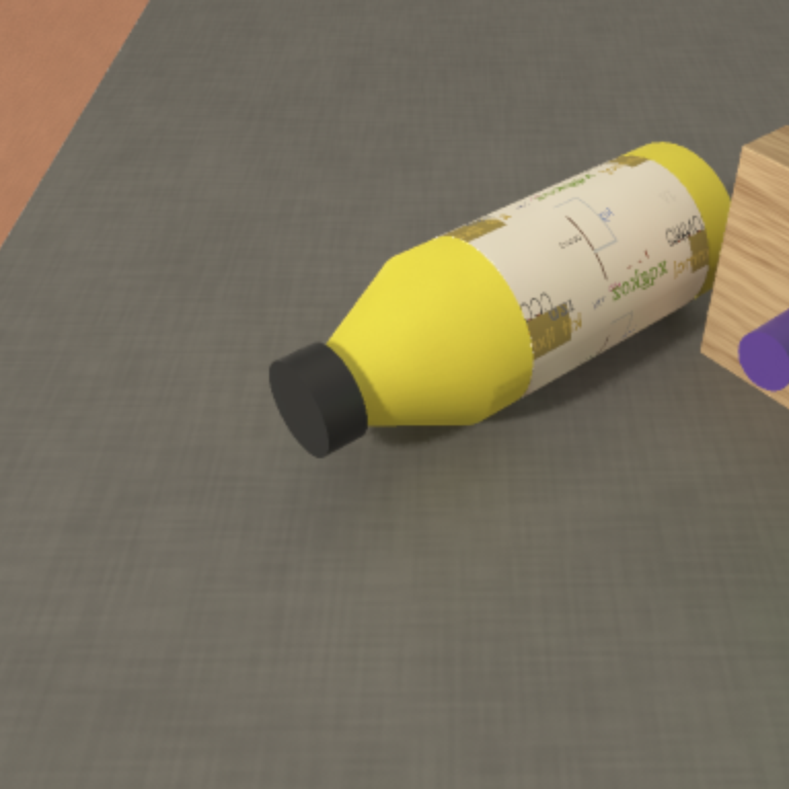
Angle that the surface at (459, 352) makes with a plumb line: 28°
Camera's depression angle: 42°
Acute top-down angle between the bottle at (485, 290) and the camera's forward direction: 56°
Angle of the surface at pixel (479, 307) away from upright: 51°
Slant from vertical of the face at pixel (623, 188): 82°
